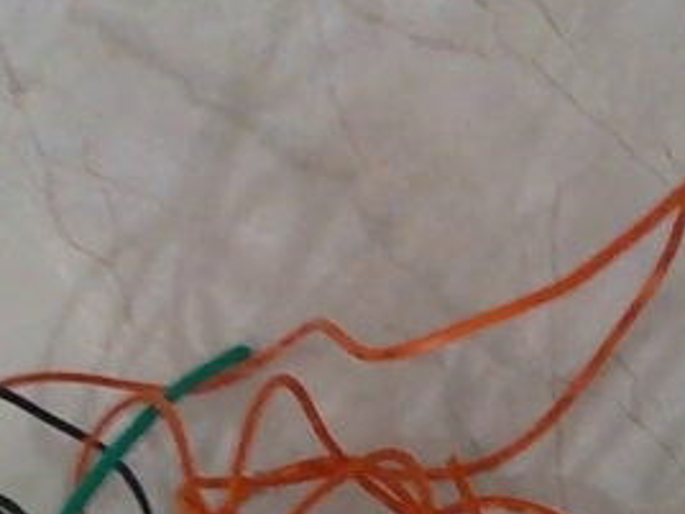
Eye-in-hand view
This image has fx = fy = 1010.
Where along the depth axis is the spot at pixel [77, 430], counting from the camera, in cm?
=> About 17.5cm from the camera.
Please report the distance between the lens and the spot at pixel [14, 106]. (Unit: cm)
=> 19.4cm or so.
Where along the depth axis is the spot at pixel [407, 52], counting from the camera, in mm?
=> It's about 174mm away.
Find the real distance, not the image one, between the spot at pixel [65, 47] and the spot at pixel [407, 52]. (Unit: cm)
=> Best guess: 6.6cm.
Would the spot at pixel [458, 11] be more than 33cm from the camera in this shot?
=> No.
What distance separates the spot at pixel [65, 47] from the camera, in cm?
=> 19.3cm.
